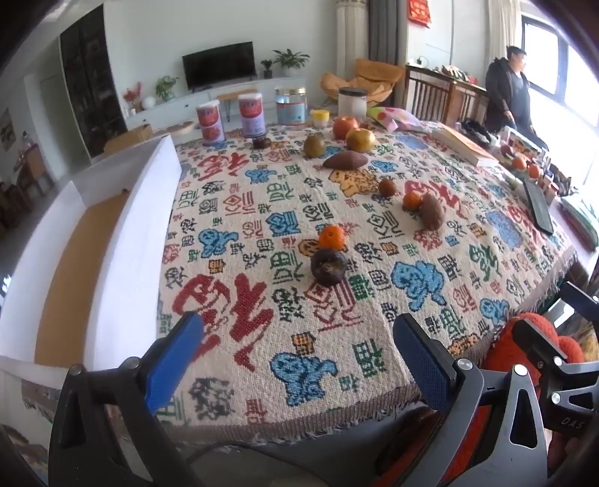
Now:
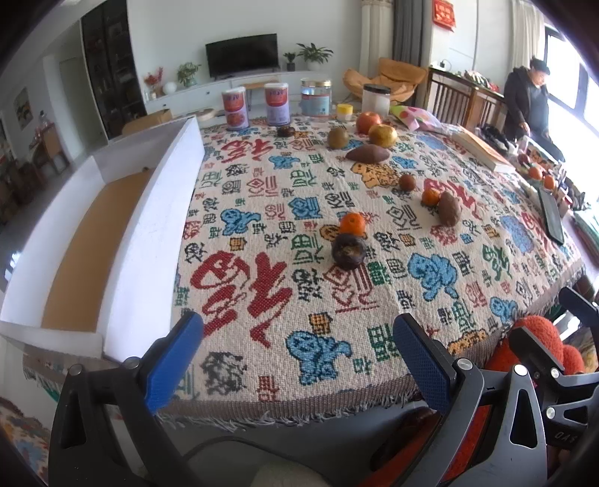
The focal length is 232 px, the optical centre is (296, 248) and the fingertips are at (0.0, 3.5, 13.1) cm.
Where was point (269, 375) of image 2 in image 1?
[256, 398]
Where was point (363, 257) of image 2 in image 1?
[344, 272]
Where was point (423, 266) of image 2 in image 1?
[408, 275]
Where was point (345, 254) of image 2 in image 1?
[325, 271]
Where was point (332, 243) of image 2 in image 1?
[312, 259]
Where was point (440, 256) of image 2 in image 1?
[425, 262]
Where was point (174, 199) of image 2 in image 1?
[152, 221]
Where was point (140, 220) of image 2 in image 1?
[119, 243]
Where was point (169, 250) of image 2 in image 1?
[149, 275]
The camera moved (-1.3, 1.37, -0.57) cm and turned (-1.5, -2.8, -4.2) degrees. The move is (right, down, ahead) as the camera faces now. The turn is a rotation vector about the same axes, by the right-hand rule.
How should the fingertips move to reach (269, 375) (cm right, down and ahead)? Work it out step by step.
In image 1: (256, 398)
Lens distortion: too large to triangulate
Depth by eye ≈ 18.9 cm
Right of the camera ≈ -2.5 cm
Down from the camera ≈ 11.7 cm
From the fingertips = (right, down, depth) - fingertips = (-2.5, 11.7, 18.9) - (0.0, 3.5, 13.1) = (-2.5, 8.2, 5.8) cm
Between the fingers? no
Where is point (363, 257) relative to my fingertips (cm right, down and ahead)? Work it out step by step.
In image 1: (344, 272)
Lens distortion: small
With the camera's turn undone = (344, 272) rotated by (1.5, 2.8, 4.2) degrees = (354, 270)
Shift in y = 270 - 257 = 13 px
Pixels from centre = 270 - 248 = 22 px
Depth = (focal length * move down - pixels from centre * move ahead) / shift = (232 * 1.37 - 22 * (-0.57)) / 13 = (317.84 - (-12.54)) / 13 = 330.38 / 13 = 25.4 cm
Right of the camera ≈ 7.5 cm
Down from the camera ≈ 1.1 cm
From the fingertips = (right, down, depth) - fingertips = (7.5, 1.1, 25.4) - (0.0, 3.5, 13.1) = (7.5, -2.4, 12.3) cm
Between the fingers? no
